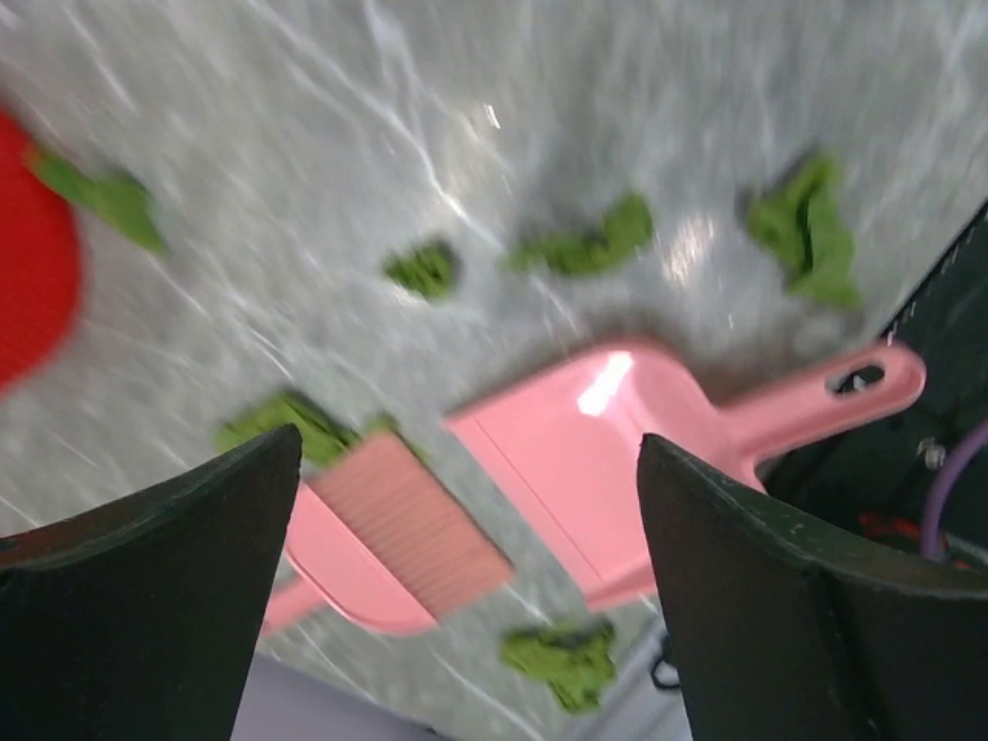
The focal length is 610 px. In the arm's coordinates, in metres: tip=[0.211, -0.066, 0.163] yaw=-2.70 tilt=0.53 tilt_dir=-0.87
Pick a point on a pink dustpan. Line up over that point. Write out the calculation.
Pink dustpan: at (558, 440)
Going straight down, the gripper lands at: (531, 294)
Gap right in the image ≈ 0.017 m
Gap up in the image ≈ -0.080 m
Image right, in the arm's axes = (cos(yaw), sin(yaw)) = (cos(-2.70), sin(-2.70)) = (-0.904, -0.427)
Image up, in the arm's axes = (-sin(yaw), cos(yaw)) = (0.427, -0.904)
Move = gap right · image right + gap up · image up = 0.017 · (-0.904, -0.427) + (-0.080) · (0.427, -0.904) = (-0.050, 0.065) m
New position = tip + move = (0.211, -0.066) + (-0.050, 0.065) = (0.161, -0.001) m
Distance to move = √((-0.050)² + 0.065²) = 0.082 m
Already lined up (within 0.02 m)? 0.082 ≥ 0.02, so no
